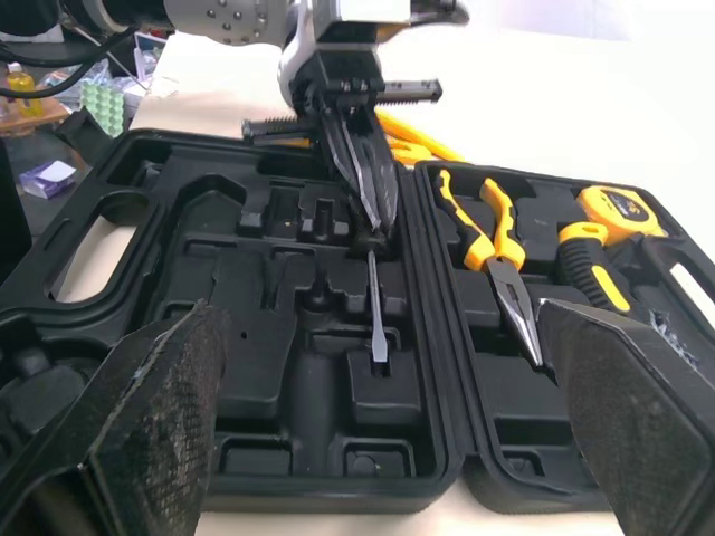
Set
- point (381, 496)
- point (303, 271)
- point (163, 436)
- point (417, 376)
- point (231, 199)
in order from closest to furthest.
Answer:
point (163, 436)
point (381, 496)
point (417, 376)
point (303, 271)
point (231, 199)

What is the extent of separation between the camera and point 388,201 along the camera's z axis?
0.236m

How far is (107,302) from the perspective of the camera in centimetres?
19.0

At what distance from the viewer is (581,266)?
251 millimetres

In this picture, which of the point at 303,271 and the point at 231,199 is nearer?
the point at 303,271

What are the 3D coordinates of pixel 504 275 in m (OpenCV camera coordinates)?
(0.080, 0.004, 0.236)

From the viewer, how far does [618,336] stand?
0.071m

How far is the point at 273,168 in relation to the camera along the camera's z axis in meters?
0.301

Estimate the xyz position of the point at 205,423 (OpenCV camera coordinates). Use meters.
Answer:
(-0.028, 0.029, 0.080)

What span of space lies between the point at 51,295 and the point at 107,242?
5.2 cm

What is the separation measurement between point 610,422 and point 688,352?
0.628ft

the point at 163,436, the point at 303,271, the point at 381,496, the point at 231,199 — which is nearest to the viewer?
the point at 163,436

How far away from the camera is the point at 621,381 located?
0.229 ft

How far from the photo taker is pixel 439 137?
404 mm

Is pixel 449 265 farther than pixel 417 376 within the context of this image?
Yes

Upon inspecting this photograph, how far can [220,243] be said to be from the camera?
0.248 metres

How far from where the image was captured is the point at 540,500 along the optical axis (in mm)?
154

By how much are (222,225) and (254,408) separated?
0.124 m

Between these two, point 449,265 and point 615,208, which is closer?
point 449,265

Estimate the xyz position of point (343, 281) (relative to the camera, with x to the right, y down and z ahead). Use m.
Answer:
(-0.007, 0.008, 0.224)

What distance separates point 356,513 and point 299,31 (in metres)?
0.248

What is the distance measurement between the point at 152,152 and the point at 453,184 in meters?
0.208

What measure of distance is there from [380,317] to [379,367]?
27 millimetres
